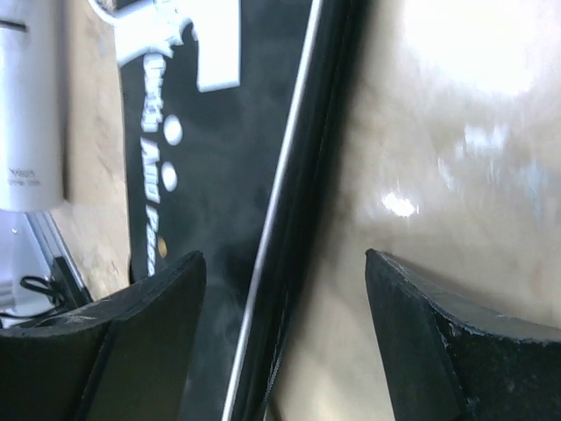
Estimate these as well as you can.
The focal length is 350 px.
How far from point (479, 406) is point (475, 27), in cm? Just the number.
12
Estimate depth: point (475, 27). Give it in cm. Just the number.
12
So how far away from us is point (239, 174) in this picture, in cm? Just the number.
15
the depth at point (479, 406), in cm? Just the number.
6
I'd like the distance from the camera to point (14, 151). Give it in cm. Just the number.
35
